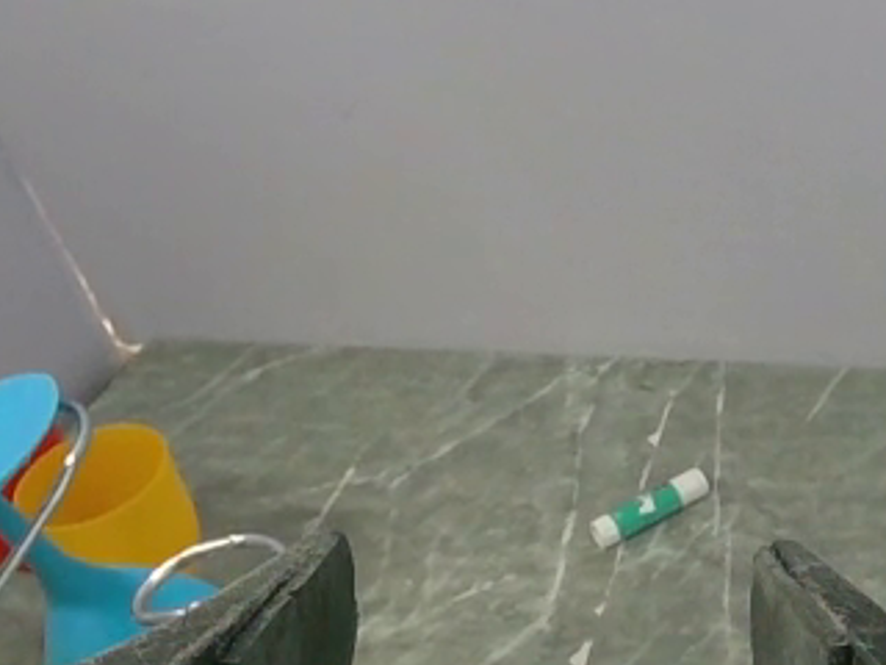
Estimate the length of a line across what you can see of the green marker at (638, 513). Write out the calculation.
Real size ≈ 8.5 cm
Opposite edges: (593, 538), (706, 479)
Apparent size = √((706 − 593)² + (538 − 479)²) = 127 px
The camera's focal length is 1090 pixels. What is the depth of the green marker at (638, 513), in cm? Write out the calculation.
Distance = focal length × real size / apparent size = 1090 × 8.5 / 127 = 73.0 cm
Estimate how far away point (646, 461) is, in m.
0.766
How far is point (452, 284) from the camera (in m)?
0.861
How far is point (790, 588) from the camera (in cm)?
12.1
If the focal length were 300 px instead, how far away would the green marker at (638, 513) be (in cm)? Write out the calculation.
Distance = focal length × real size / apparent size = 300 × 8.5 / 127 = 20.1 cm
